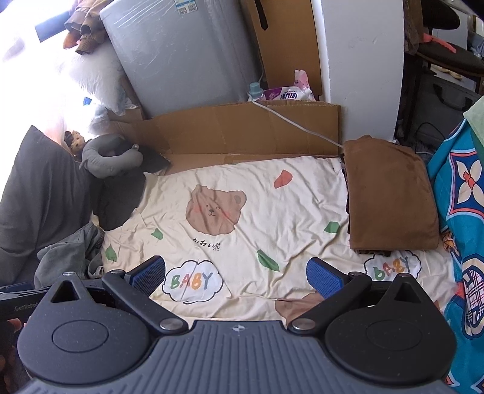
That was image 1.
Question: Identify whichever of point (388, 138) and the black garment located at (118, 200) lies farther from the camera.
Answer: The black garment located at (118, 200).

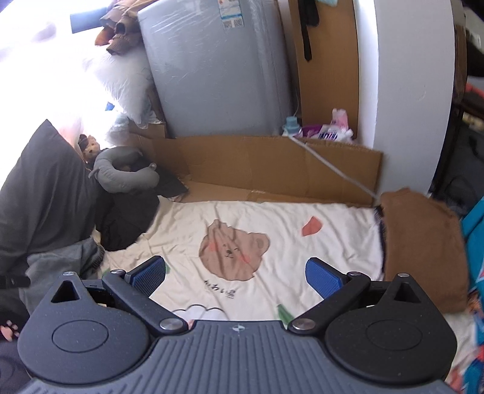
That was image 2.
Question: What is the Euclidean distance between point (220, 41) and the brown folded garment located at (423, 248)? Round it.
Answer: 76cm.

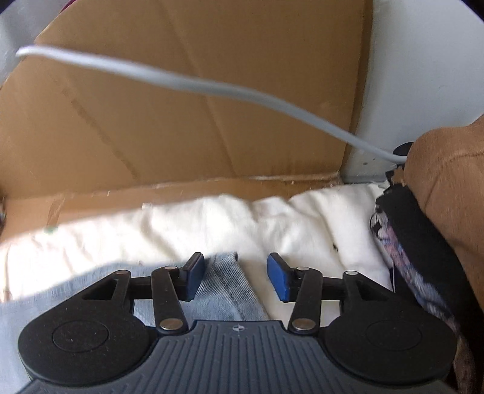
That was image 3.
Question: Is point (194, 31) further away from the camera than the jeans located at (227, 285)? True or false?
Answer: False.

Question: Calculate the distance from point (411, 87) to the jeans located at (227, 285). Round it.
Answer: 20cm.

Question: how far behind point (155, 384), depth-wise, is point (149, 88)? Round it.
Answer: 10cm.

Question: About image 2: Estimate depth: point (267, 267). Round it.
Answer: 55cm.

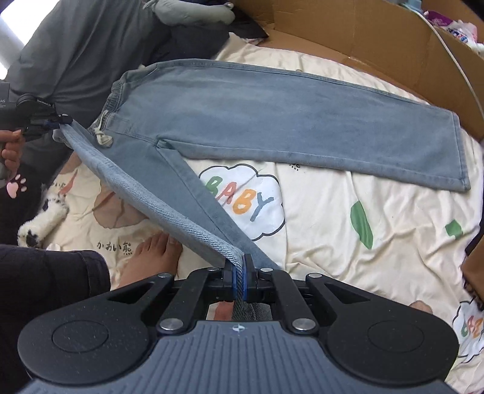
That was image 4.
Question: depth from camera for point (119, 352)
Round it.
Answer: 4cm.

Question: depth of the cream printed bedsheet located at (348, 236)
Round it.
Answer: 31cm.

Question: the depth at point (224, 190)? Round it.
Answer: 39cm.

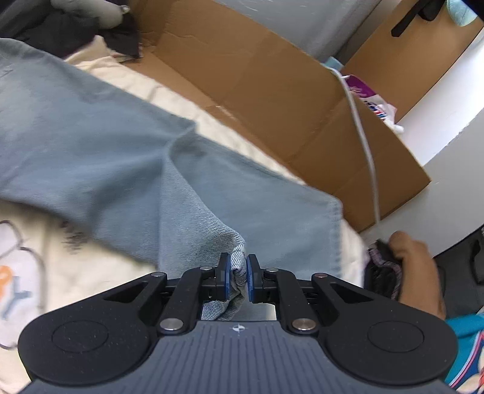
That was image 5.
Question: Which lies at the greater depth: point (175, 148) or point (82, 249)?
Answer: Point (175, 148).

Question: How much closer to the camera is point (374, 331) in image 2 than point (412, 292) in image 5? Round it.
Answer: 22cm.

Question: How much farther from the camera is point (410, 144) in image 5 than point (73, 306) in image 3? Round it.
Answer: 40cm.

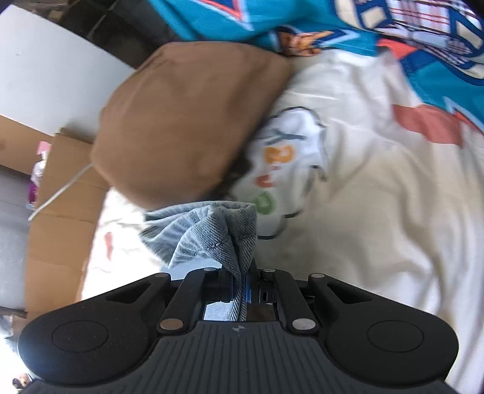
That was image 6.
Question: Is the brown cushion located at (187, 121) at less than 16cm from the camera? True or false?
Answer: False.

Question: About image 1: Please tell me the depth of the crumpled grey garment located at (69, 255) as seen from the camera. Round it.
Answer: 55cm.

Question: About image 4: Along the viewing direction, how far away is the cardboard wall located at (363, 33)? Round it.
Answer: 39cm.

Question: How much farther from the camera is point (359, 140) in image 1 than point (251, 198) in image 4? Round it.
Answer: 21cm.

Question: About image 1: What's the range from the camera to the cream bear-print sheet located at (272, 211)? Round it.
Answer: 64cm.

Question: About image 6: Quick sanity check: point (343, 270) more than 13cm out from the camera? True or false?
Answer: True.

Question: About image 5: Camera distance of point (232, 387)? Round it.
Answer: 4cm.

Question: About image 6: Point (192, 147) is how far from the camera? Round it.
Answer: 27cm.

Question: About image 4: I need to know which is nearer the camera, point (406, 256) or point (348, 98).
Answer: Point (406, 256).

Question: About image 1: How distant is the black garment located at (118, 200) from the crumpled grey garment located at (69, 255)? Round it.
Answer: 28cm.

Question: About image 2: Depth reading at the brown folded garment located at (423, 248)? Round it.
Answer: 40cm.

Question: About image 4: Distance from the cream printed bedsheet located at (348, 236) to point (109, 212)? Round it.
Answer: 46cm.

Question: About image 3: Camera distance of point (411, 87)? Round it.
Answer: 12cm.

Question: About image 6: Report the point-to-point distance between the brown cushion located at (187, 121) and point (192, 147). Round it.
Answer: 4cm.

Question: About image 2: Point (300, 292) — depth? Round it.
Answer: 49cm.

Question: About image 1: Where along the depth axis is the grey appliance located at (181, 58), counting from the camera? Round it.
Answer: 61cm.

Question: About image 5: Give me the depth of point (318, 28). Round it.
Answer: 34cm.

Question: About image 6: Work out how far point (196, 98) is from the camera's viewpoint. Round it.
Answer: 28cm.

